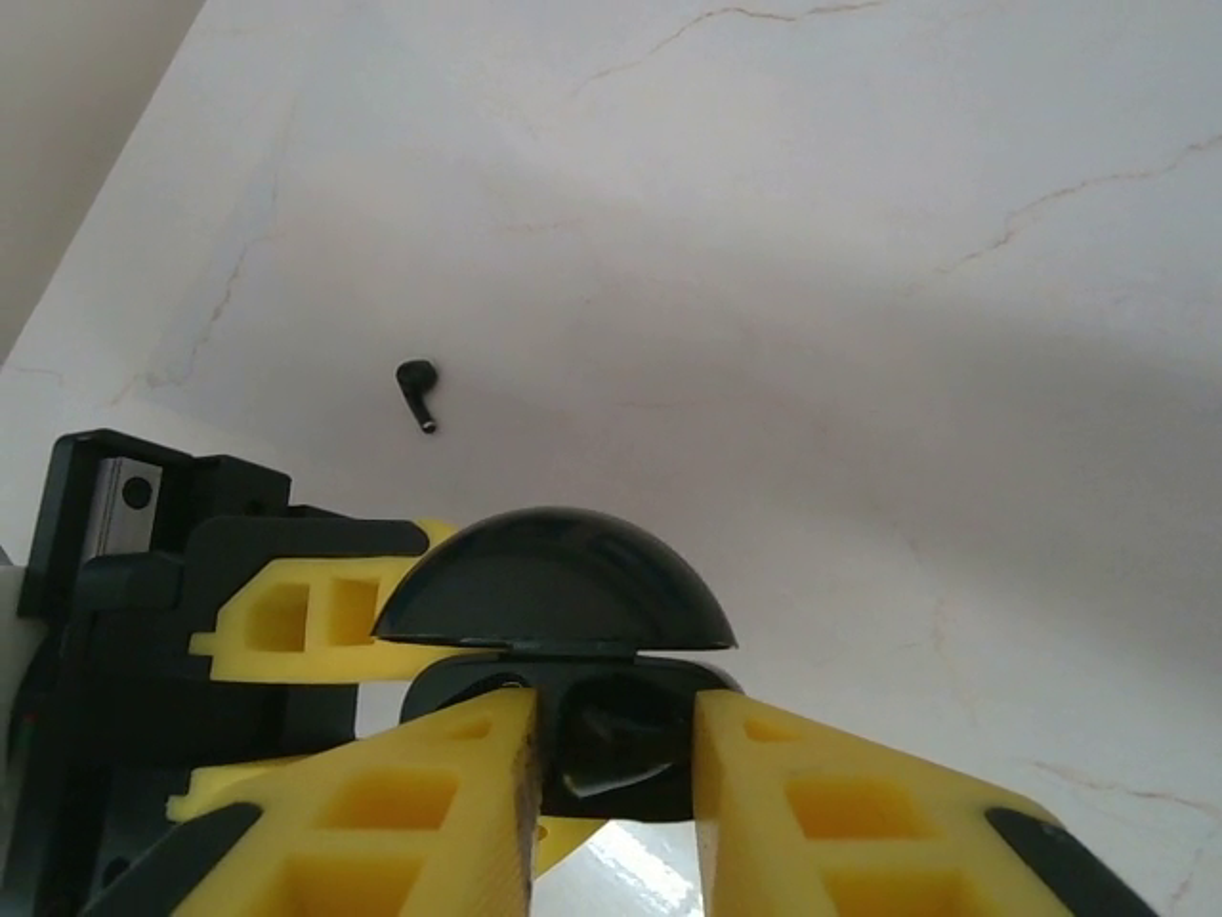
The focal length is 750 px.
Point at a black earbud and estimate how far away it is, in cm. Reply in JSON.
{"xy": [417, 373], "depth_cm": 31.7}
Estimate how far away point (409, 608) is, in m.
0.093
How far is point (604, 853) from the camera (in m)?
0.235
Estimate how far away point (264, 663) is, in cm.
11.5
